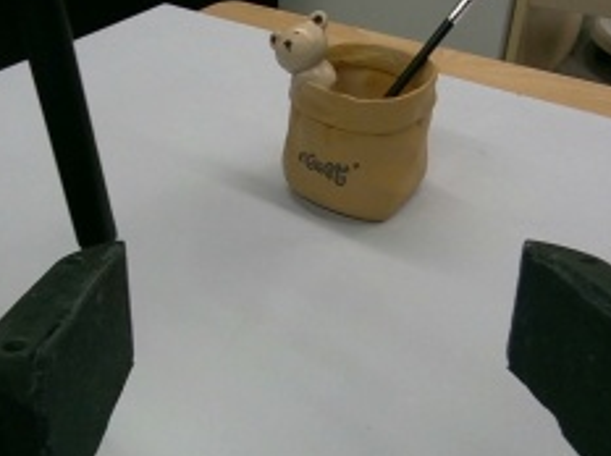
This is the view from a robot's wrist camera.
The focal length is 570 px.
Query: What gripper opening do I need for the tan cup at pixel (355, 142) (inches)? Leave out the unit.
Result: 2.9
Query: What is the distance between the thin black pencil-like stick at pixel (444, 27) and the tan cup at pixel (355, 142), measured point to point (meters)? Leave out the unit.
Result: 0.077
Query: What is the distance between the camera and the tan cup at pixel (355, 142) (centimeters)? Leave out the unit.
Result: 29.3
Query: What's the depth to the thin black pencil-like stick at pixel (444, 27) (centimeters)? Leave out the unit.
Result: 29.6
